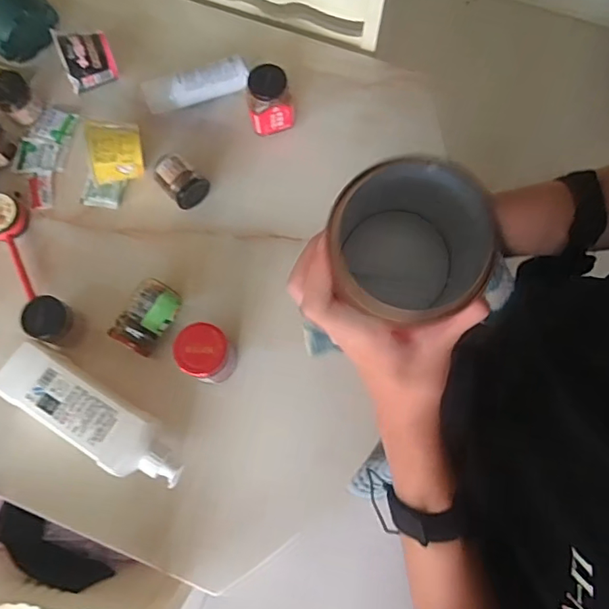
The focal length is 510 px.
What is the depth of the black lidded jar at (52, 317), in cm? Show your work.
Endpoints: (19, 321), (84, 321)
True size: about 8.9 cm
Size in pixels = 84 - 19 = 65 px
Distance = focal length * true size / size in pixels = 510 * 8.9 / 65 = 69.8 cm
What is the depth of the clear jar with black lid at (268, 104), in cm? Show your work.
Endpoints: (260, 64), (276, 133)
True size: about 10.8 cm
Size in pixels = sqrt((276 - 260)^2 + (133 - 64)^2) = 71 px
Distance = focal length * true size / size in pixels = 510 * 10.8 / 71 = 77.6 cm
